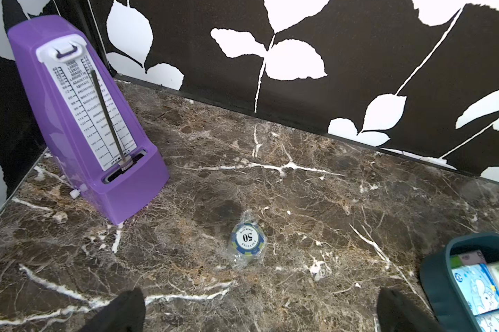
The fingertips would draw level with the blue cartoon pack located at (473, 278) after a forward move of 15.7 centimeters.
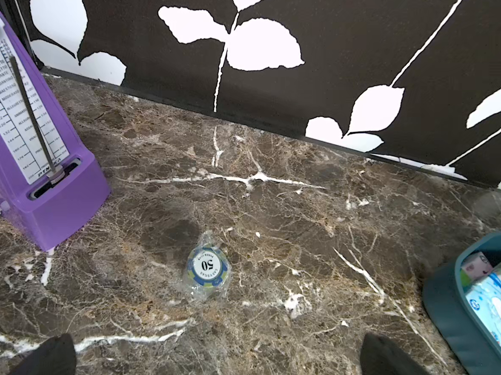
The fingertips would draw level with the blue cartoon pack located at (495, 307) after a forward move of 16.4 centimeters.
